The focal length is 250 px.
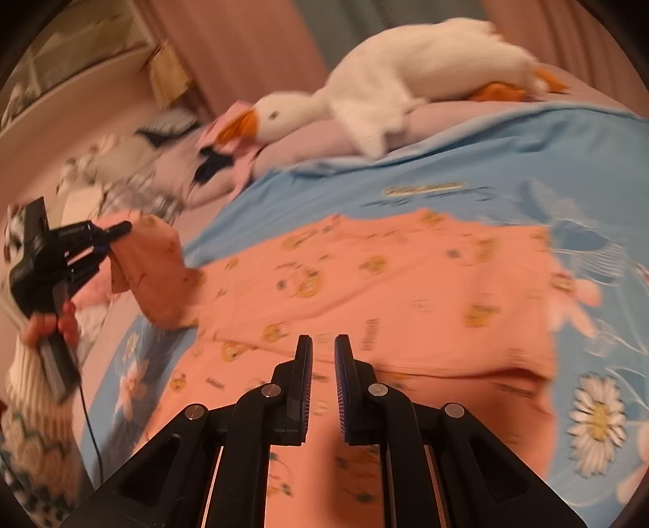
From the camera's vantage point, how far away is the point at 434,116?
315 millimetres

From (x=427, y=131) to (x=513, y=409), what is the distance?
0.387 meters

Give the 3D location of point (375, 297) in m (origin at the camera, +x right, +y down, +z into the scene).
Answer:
(0.044, 0.015, 0.207)

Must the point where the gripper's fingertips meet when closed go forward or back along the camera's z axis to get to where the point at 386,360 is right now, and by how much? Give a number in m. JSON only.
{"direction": "forward", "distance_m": 0.035}

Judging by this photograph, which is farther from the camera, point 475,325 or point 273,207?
point 273,207

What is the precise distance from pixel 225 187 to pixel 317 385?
2.099ft

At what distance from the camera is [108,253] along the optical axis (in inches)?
8.82

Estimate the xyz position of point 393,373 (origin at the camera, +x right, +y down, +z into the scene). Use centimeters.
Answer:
(4.7, 6.3, 15.6)

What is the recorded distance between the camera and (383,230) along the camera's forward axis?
262mm

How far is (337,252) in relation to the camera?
269 millimetres

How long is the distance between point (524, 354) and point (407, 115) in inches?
15.39

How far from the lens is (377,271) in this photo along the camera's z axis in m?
0.227

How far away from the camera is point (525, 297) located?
14.0cm

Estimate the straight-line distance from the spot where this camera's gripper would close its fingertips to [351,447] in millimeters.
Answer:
70

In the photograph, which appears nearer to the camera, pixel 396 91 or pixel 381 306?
pixel 381 306

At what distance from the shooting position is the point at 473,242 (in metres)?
0.195

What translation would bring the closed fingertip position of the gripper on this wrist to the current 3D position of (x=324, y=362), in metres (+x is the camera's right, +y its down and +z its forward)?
(0.000, 0.026, 0.055)

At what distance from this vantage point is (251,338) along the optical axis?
23.0 centimetres

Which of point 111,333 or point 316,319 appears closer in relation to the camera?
point 316,319

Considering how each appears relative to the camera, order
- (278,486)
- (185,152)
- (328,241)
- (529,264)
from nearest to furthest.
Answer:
(278,486) < (529,264) < (328,241) < (185,152)

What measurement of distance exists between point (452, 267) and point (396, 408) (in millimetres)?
159

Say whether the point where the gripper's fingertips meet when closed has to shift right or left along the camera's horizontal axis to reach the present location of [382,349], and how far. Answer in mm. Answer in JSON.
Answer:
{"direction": "right", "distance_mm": 41}

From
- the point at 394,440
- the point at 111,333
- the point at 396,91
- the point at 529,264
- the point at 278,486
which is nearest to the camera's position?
the point at 394,440

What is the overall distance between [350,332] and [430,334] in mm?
62

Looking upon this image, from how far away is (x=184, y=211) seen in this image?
0.793 meters

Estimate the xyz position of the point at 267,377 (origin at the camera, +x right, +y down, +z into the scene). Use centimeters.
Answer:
(-4.7, 8.1, 19.2)

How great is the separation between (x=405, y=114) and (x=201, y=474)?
466 mm
